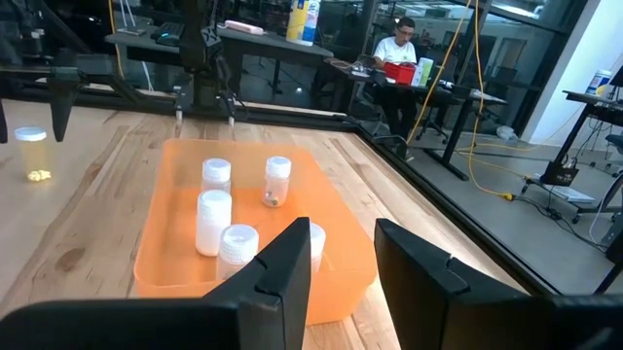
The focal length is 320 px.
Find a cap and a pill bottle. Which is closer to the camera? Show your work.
Cap: pixel (240, 237), depth ≈ 25.7 cm
Pill bottle: pixel (277, 163), depth ≈ 40.5 cm
Depths: 25.7 < 40.5
Closer to the camera: cap
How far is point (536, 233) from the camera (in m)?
2.261
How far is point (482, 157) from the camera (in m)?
3.658
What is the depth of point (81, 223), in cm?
32.4
